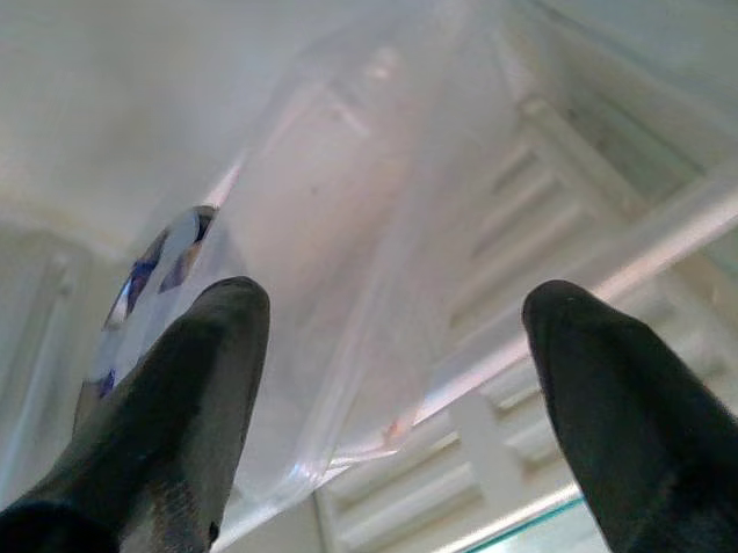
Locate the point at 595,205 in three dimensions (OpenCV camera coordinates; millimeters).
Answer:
(123, -38, 253)

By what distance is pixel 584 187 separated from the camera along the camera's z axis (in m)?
0.26

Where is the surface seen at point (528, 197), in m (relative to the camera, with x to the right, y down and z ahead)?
(0.096, -0.047, 0.282)

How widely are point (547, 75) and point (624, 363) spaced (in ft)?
0.92

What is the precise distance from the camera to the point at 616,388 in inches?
2.66

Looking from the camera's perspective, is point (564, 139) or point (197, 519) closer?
point (197, 519)

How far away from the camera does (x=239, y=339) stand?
81 millimetres

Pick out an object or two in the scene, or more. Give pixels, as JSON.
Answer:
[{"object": "clear tub", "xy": [347, 264]}]

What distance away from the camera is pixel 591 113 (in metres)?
0.28

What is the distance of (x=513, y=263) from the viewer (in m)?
0.27

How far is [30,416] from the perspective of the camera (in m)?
0.28

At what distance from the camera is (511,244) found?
0.28 m

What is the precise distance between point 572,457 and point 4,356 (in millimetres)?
325

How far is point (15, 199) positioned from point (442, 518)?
0.33 metres

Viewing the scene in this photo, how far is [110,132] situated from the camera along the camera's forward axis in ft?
0.94

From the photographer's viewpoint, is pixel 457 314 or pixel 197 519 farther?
pixel 457 314

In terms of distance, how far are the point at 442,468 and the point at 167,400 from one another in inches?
8.93
